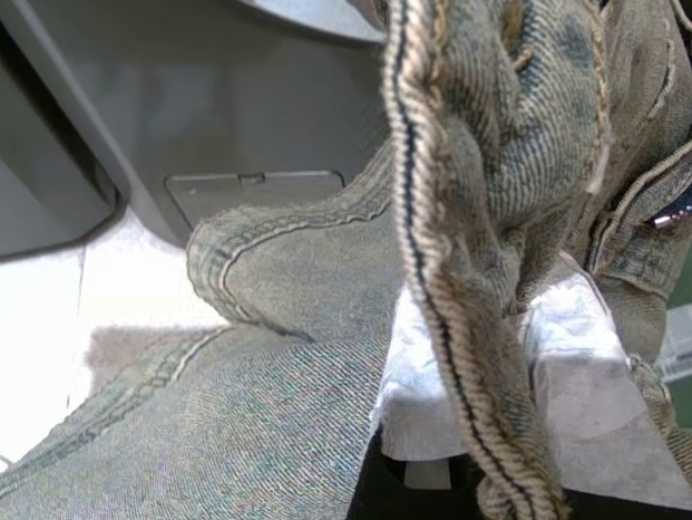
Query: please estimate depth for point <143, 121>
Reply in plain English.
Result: Point <143, 121> sits about 59.6 centimeters away.
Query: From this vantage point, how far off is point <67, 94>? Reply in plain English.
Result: It's 58.9 centimeters away.
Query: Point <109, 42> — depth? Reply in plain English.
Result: That's 52.4 centimeters.
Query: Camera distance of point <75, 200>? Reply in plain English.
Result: About 75.1 centimeters from the camera.
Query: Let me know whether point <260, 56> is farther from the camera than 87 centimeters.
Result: nope
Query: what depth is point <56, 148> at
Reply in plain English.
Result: Close to 69.3 centimeters.
